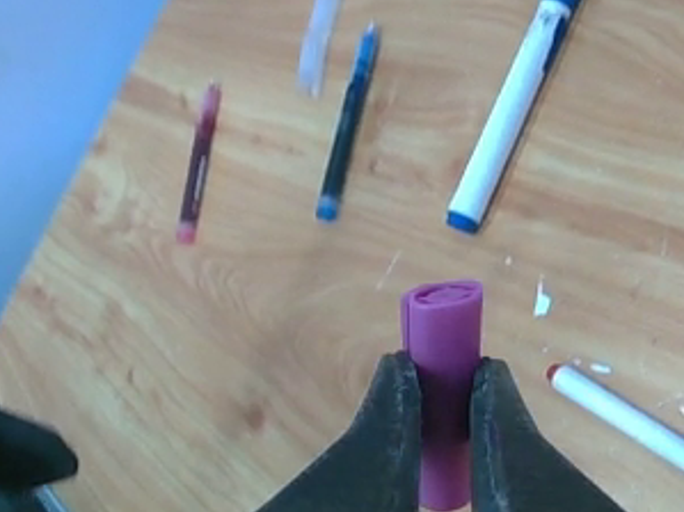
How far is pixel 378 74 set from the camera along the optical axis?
49.2 cm

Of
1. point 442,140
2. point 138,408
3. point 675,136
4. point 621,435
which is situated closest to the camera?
point 621,435

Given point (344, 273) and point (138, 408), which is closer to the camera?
point (344, 273)

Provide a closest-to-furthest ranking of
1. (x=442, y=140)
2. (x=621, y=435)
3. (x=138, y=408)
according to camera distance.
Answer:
(x=621, y=435), (x=442, y=140), (x=138, y=408)

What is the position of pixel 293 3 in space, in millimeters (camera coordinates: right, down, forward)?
(-30, -164, 588)

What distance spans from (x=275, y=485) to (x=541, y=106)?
0.217 meters

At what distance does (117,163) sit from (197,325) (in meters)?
0.209

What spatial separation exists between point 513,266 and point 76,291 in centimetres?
38.1

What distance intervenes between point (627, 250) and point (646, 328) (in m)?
0.034

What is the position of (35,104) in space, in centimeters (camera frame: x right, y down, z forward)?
(-24.5, -12.3, 75.6)

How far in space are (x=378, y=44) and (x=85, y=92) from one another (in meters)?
0.357

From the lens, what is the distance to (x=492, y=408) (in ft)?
0.382

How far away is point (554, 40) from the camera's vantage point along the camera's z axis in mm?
395

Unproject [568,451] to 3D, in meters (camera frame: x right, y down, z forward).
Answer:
(0.084, 0.072, 0.321)

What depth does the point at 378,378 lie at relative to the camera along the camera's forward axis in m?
0.133

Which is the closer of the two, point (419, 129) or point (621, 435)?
point (621, 435)

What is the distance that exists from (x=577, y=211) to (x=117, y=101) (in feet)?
1.538

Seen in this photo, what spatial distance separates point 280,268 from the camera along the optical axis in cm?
49.1

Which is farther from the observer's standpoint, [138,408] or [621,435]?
[138,408]

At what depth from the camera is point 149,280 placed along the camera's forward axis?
0.586 metres

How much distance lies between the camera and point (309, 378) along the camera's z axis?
1.444ft

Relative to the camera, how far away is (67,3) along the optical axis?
0.748 meters

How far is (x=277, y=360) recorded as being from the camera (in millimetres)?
463
